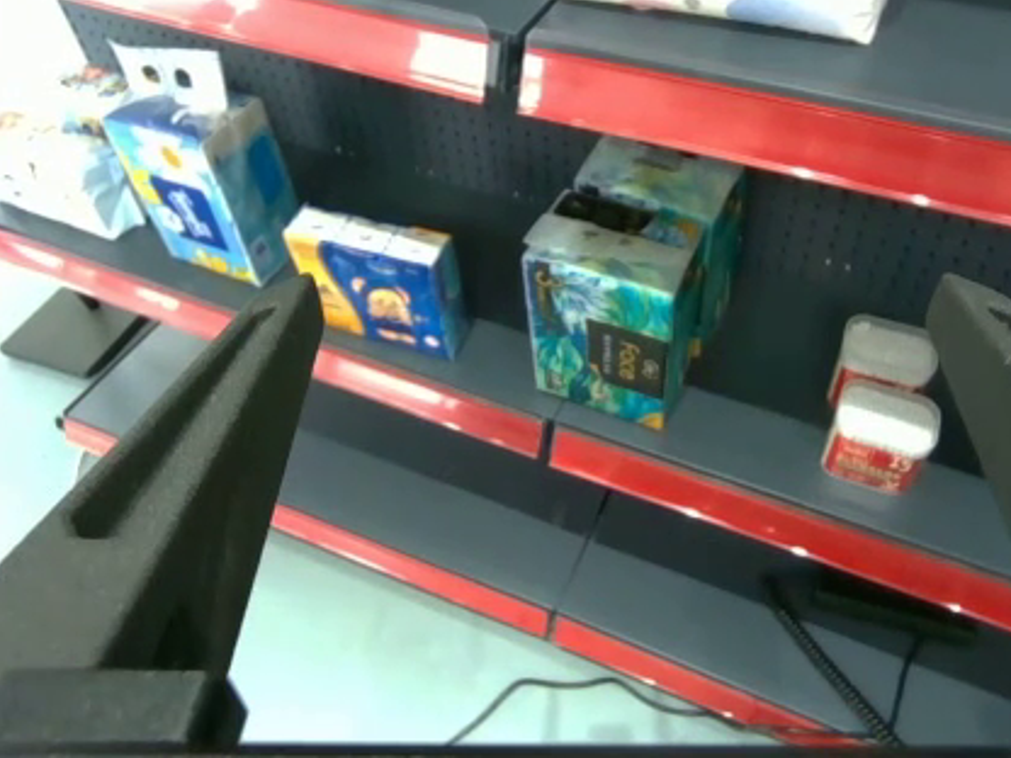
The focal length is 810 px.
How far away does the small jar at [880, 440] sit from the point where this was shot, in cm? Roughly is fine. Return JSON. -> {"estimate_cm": 66}
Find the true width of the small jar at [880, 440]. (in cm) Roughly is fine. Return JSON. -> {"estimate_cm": 8}
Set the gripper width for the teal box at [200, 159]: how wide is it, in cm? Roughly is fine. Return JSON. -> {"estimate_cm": 15}
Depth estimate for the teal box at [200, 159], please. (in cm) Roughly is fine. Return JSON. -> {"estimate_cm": 73}
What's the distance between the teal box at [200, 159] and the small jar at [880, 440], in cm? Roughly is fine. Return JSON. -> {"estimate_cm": 65}
